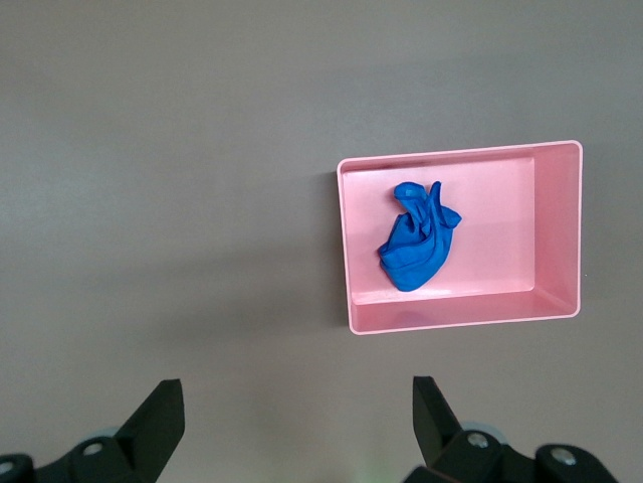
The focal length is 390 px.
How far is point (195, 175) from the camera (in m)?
0.607
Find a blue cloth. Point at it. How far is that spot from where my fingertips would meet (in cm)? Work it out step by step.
Where the fingertips would meet: pixel (298, 384), depth ≈ 16.4 cm
Blue cloth: pixel (414, 254), depth ≈ 59.0 cm
Forward = object depth - fingertip depth = 59.0 - 16.4 = 42.6 cm
Right of the fingertips ≈ 14.8 cm
Down from the fingertips ≈ -4.3 cm
Straight-line distance = √(forward² + right² + down²) = √(42.6² + 14.8² + (-4.3)²) = 45.3 cm
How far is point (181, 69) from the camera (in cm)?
58.3
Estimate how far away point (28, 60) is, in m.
0.584
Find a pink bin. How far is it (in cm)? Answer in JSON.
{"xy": [512, 267], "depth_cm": 62.3}
